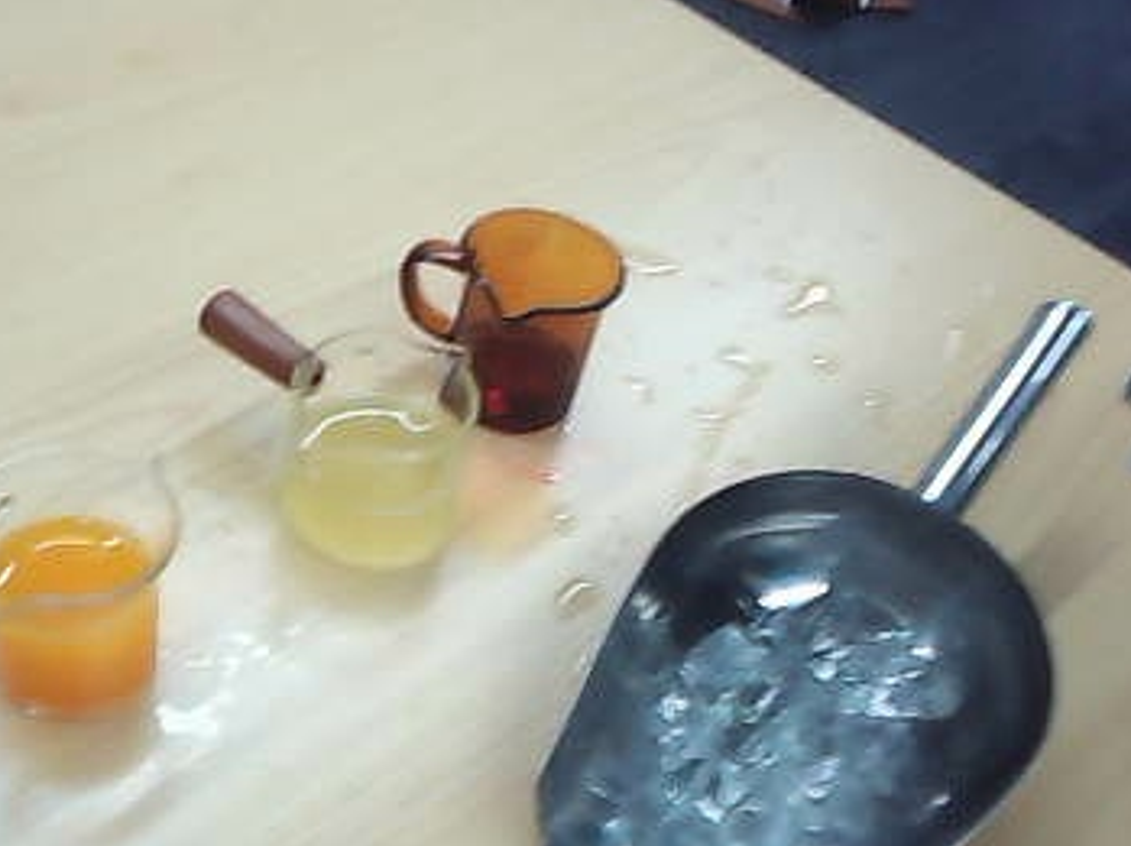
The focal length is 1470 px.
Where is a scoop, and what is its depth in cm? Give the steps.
Location: (815, 695)
Opposite edges: (714, 497), (1005, 789)
Apparent size = sqrt((1005 - 714)**2 + (789 - 497)**2) = 412 px
Actual size ~ 11.9 cm
Depth = focal length * actual size / apparent size = 1470 * 11.9 / 412 = 42.5 cm
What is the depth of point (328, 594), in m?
0.476
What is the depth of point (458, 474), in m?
0.502
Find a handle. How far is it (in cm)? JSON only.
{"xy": [231, 322], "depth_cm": 49.2}
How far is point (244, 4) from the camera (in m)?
0.704
